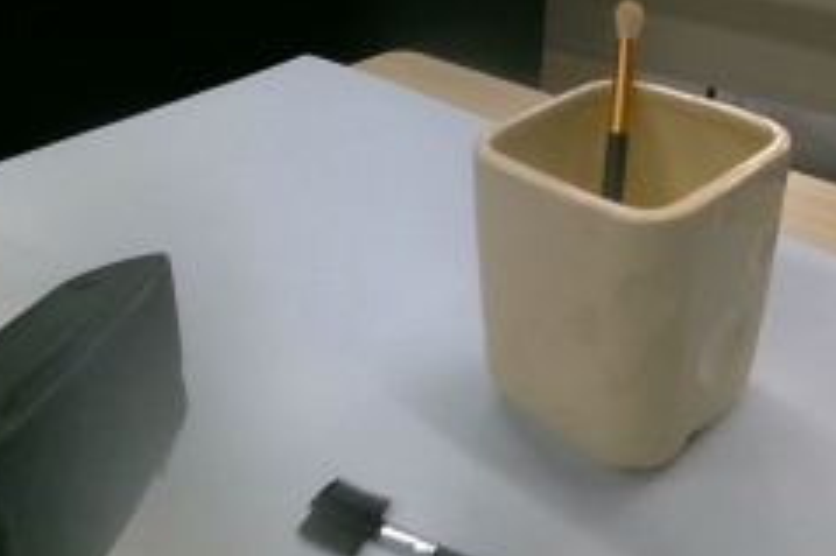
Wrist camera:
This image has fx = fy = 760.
If you stood where the camera is, facing the same way, which way, left or right, would you turn your head to look straight at the cup?
A: right
B: left
A
If you cut the photo in half but wanted to keep the cup, which half would you throw away, right or left?
A: right
B: left
B
